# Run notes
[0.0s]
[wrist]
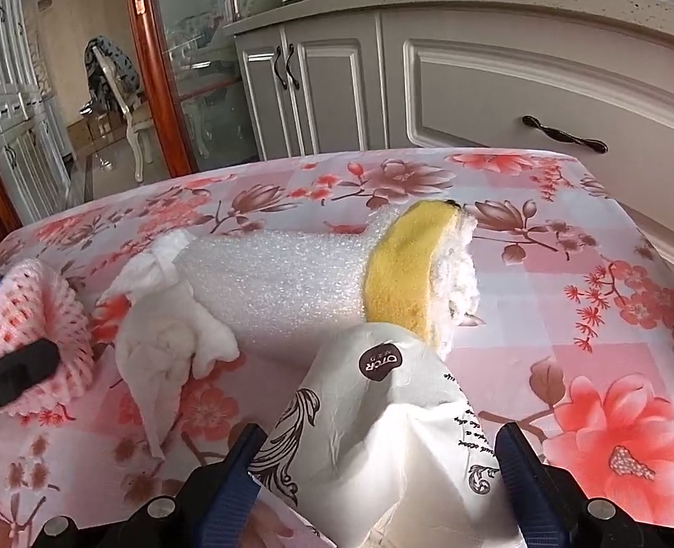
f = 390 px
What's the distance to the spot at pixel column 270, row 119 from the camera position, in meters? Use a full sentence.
Seen from the camera, the spot at pixel column 270, row 119 lies at a depth of 1.177 m.
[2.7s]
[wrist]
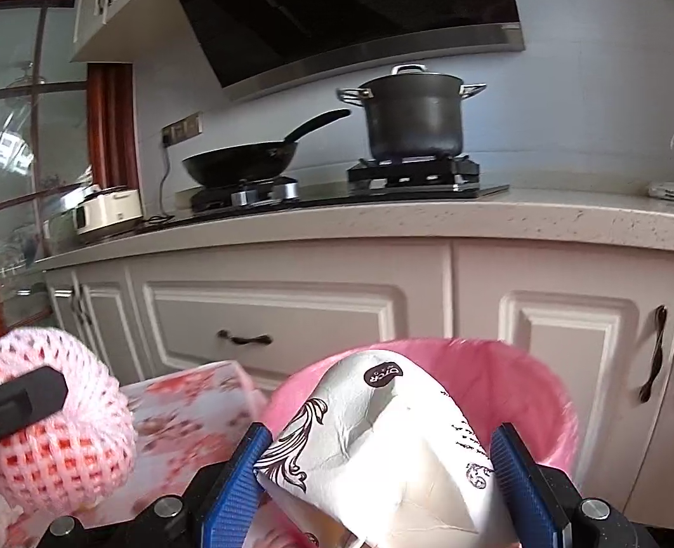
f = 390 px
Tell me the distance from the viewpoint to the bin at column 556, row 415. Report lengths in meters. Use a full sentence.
The bin at column 556, row 415 has a depth from the camera of 0.240 m.
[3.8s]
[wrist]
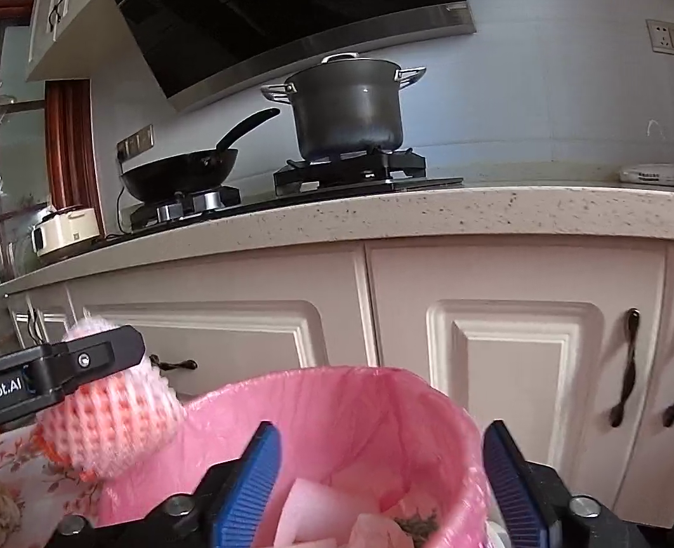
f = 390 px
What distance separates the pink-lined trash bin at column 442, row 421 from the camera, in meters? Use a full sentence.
From where the picture was taken, the pink-lined trash bin at column 442, row 421 is about 0.232 m away.
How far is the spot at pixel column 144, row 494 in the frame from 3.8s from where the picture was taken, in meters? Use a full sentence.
Judging by eye, the spot at pixel column 144, row 494 in the frame from 3.8s is 0.214 m from the camera.
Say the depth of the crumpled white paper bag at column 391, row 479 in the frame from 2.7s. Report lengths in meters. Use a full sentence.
The crumpled white paper bag at column 391, row 479 in the frame from 2.7s sits 0.085 m from the camera.
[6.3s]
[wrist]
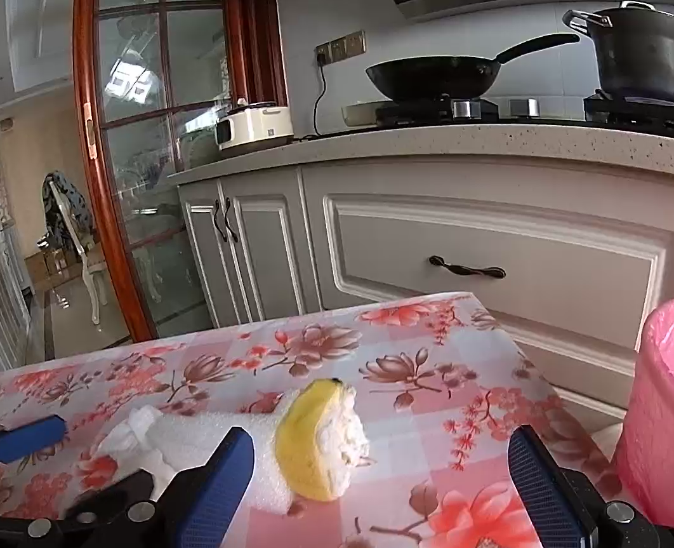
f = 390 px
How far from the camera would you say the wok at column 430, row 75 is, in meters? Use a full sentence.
Along the camera's viewing axis, the wok at column 430, row 75 is 0.715 m out.
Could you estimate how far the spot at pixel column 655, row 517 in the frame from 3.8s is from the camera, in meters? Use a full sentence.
The scene depth at the spot at pixel column 655, row 517 in the frame from 3.8s is 0.293 m.
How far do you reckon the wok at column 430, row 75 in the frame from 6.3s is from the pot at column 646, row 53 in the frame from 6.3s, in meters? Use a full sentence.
Taking depth into account, the wok at column 430, row 75 in the frame from 6.3s and the pot at column 646, row 53 in the frame from 6.3s are 0.426 m apart.
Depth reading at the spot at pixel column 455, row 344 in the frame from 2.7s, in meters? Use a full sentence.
Judging by eye, the spot at pixel column 455, row 344 in the frame from 2.7s is 0.369 m from the camera.
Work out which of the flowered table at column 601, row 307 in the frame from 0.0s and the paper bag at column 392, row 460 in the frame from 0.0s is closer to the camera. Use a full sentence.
Comparing the flowered table at column 601, row 307 in the frame from 0.0s and the paper bag at column 392, row 460 in the frame from 0.0s, the smaller distance from the camera belongs to the paper bag.
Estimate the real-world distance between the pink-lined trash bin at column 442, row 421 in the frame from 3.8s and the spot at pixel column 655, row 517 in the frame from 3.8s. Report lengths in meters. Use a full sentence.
Measured point to point, the pink-lined trash bin at column 442, row 421 in the frame from 3.8s and the spot at pixel column 655, row 517 in the frame from 3.8s are 0.389 m apart.
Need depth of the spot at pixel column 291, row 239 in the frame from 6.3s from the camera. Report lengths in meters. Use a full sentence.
The camera is separated from the spot at pixel column 291, row 239 in the frame from 6.3s by 0.896 m.
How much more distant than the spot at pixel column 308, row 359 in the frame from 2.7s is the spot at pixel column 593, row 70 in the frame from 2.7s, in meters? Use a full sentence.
From the camera, the spot at pixel column 593, row 70 in the frame from 2.7s is more distant than the spot at pixel column 308, row 359 in the frame from 2.7s by 0.094 m.
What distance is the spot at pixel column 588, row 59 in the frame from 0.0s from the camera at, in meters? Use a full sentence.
The spot at pixel column 588, row 59 in the frame from 0.0s is at a depth of 0.346 m.
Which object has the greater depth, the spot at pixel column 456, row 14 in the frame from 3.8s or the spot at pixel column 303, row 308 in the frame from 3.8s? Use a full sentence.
Given the spot at pixel column 456, row 14 in the frame from 3.8s and the spot at pixel column 303, row 308 in the frame from 3.8s, the farther one from the lens is the spot at pixel column 456, row 14 in the frame from 3.8s.
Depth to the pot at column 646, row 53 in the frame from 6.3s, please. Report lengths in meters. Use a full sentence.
The depth of the pot at column 646, row 53 in the frame from 6.3s is 0.399 m.
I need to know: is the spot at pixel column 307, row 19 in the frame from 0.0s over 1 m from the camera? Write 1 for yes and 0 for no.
0
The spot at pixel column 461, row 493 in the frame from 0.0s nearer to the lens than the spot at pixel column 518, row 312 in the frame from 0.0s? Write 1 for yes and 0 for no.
1
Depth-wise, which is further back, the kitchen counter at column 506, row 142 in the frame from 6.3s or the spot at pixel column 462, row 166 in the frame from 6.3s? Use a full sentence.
Comparing the kitchen counter at column 506, row 142 in the frame from 6.3s with the spot at pixel column 462, row 166 in the frame from 6.3s, the object at greater depth is the spot at pixel column 462, row 166 in the frame from 6.3s.
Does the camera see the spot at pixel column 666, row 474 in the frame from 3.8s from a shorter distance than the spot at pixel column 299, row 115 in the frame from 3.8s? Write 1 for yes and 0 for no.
1
